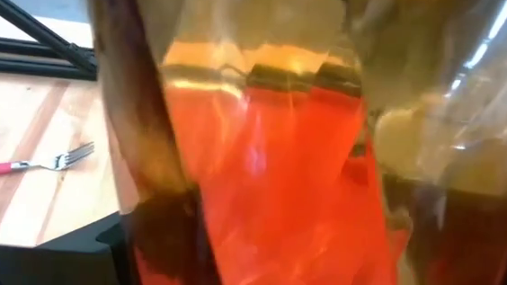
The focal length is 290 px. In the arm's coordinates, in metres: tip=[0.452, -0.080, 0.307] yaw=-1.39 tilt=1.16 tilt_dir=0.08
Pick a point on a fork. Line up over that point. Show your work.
Fork: pixel (62, 161)
Going straight down, the gripper lands: below the image
Gap right in the image ≈ -0.264 m
Gap up in the image ≈ 0.204 m
Image right, in the arm's axes = (cos(yaw), sin(yaw)) = (cos(-1.39), sin(-1.39)) = (0.180, -0.984)
Image up, in the arm's axes = (-sin(yaw), cos(yaw)) = (0.984, 0.180)
Move = gap right × image right + gap up × image up = -0.264 × (0.180, -0.984) + 0.204 × (0.984, 0.180) = (0.153, 0.296) m
New position = tip + move = (0.452, -0.080) + (0.153, 0.296) = (0.605, 0.216) m
Length of the move = √(0.153² + 0.296²) = 0.333 m
Already lined up (within 0.02 m)? 0.333 ≥ 0.02, so no
